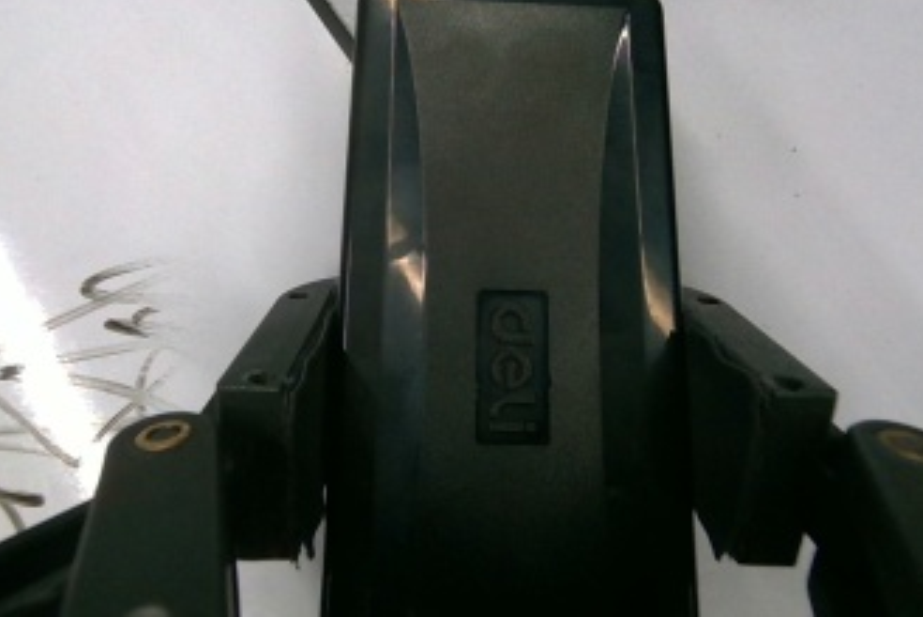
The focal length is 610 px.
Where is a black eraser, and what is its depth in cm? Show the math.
Location: (507, 291)
Endpoints: (341, 294), (676, 294)
Apparent span = 676 − 341 = 335 px
Actual span ≈ 4.4 cm
Depth = focal length × actual span / apparent span = 610 × 4.4 / 335 = 8.0 cm
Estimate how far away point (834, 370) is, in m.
0.12
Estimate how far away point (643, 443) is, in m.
0.07
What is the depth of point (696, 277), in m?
0.12
